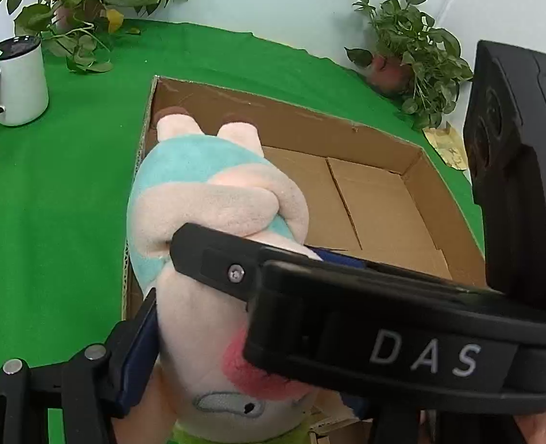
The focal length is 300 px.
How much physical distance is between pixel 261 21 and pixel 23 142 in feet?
2.280

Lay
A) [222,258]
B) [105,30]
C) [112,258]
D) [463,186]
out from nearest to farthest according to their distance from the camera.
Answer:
[222,258] → [112,258] → [105,30] → [463,186]

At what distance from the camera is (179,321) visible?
0.086 meters

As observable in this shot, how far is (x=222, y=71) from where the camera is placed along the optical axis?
1.628ft

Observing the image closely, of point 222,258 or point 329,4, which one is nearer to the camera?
point 222,258

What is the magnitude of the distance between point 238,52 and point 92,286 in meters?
0.598

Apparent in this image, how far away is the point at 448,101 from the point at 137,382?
85.2 cm

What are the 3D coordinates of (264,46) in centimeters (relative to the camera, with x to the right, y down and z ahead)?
(-1.2, -46.2, 68.6)

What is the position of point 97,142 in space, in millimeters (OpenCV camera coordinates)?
(-194, -88, 280)

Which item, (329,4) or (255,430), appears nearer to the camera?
(255,430)

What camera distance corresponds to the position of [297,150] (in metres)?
0.379

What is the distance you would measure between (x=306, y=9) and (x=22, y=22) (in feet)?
2.304

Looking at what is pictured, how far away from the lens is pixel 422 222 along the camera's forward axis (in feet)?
1.309

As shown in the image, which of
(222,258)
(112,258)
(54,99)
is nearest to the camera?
(222,258)

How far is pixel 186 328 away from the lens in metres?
0.085

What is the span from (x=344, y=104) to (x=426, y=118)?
27.4 cm

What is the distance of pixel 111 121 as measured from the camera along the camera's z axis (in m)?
0.309

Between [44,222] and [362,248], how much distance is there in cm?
31.9

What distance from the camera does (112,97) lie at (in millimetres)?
340

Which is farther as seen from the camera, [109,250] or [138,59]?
[138,59]

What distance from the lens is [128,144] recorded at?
29.6 cm

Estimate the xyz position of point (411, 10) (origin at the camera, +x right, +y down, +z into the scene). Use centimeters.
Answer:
(40.2, -56.7, 59.4)

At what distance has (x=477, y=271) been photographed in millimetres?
311
